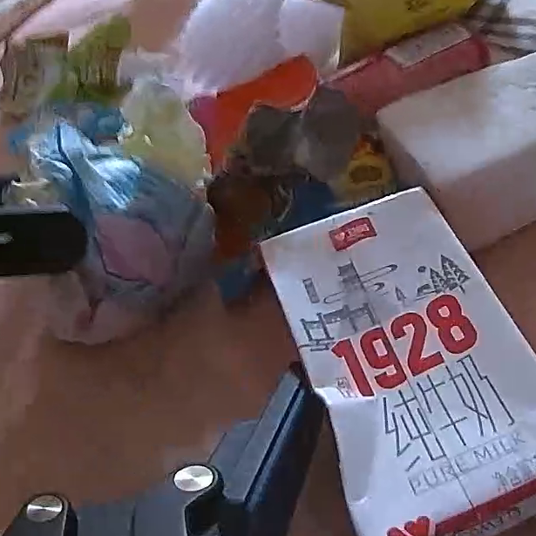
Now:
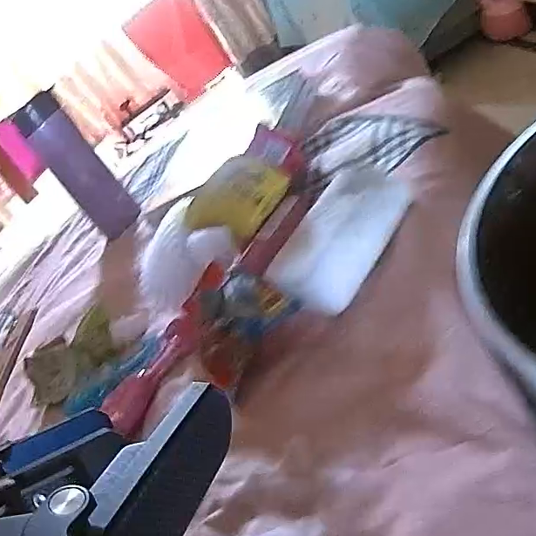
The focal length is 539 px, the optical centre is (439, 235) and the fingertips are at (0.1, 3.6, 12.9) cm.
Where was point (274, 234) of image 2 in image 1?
[416, 65]
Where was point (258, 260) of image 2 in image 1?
[375, 90]
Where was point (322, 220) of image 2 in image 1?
[511, 96]
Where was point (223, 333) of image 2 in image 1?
[263, 181]
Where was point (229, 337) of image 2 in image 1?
[269, 190]
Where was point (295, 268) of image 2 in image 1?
[442, 145]
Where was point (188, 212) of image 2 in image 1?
out of view
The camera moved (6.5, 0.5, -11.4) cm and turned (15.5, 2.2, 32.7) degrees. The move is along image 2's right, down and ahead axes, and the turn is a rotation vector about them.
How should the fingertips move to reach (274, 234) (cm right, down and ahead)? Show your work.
Same point in image 1: (416, 65)
Lens distortion: small
Corrected for the turn = (416, 65) rotated by (-15.5, -2.2, -32.7) degrees = (352, 251)
Shift in x = 352 - 274 = 78 px
Pixels from centre = 352 - 439 = -87 px
Depth = (focal length * move right - pixels from centre * move ahead) / shift = (539 * 6.5 - (-87) * (-11.4)) / 78 = (3503.5 - 991.8) / 78 = 2511.7 / 78 = 32.2 cm
Right of the camera ≈ -10.3 cm
Down from the camera ≈ -0.1 cm
Offset = (right, down, depth) - fingertips = (-10.3, -0.1, 32.2) - (0.1, 3.6, 12.9) = (-10.4, -3.7, 19.3) cm
Is that point where the fingertips would close? no
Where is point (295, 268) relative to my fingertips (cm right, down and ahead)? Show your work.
Same point in image 1: (442, 145)
Lens distortion: small
Corrected for the turn = (442, 145) rotated by (-15.5, -2.2, -32.7) degrees = (414, 302)
Shift in x = 414 - 295 = 119 px
Pixels from centre = 414 - 439 = -25 px
Depth = (focal length * move right - pixels from centre * move ahead) / shift = (539 * 6.5 - (-25) * (-11.4)) / 119 = (3503.5 - 285) / 119 = 3218.5 / 119 = 27.0 cm
Right of the camera ≈ -7.4 cm
Down from the camera ≈ 1.7 cm
Offset = (right, down, depth) - fingertips = (-7.4, 1.7, 27.0) - (0.1, 3.6, 12.9) = (-7.5, -1.9, 14.1) cm
Is that point where the fingertips would close? no
